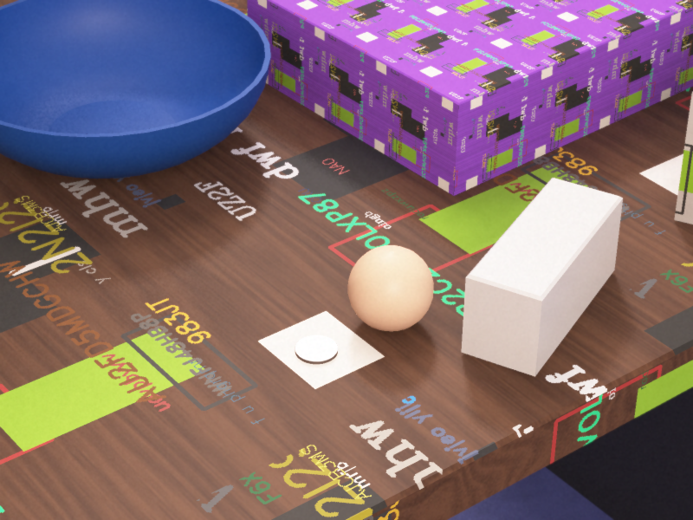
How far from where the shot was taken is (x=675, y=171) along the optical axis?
917 mm

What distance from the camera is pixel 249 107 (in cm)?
89.1

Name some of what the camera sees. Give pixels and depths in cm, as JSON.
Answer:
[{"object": "bowl", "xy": [124, 82], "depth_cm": 98.0}, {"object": "block", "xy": [540, 276], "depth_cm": 75.6}]

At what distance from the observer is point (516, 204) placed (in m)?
0.888

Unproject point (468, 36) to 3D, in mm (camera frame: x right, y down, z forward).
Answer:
(66, -121, 924)

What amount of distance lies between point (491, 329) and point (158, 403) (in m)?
0.152

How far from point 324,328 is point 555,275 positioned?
0.113 m

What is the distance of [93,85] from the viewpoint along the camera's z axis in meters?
0.977

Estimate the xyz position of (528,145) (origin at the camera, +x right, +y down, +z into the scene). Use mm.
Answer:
(98, -62, 916)

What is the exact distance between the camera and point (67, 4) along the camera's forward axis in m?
0.981

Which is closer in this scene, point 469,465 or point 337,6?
point 469,465

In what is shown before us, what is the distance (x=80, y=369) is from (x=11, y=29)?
0.275m

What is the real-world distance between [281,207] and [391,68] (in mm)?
94

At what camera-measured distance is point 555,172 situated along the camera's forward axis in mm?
915

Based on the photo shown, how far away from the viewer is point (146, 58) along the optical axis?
985mm

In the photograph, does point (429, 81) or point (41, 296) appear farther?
point (429, 81)

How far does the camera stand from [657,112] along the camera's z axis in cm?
97.1
